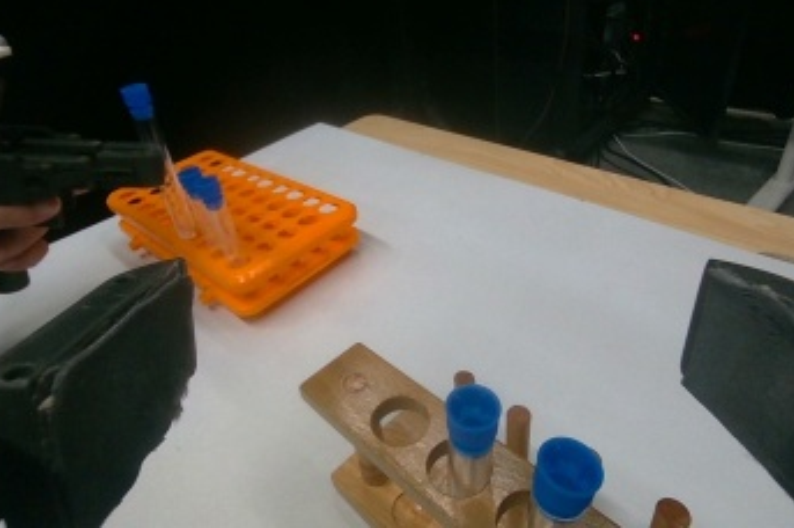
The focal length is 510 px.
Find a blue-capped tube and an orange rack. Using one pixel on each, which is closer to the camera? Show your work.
Blue-capped tube: pixel (473, 406), depth ≈ 15.3 cm
Orange rack: pixel (292, 221), depth ≈ 40.4 cm
Depths: 15.3 < 40.4
Answer: blue-capped tube
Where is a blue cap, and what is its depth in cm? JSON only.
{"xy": [568, 473], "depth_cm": 12.9}
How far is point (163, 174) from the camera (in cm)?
34.1
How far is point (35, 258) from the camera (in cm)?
35.3
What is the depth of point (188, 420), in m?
0.32
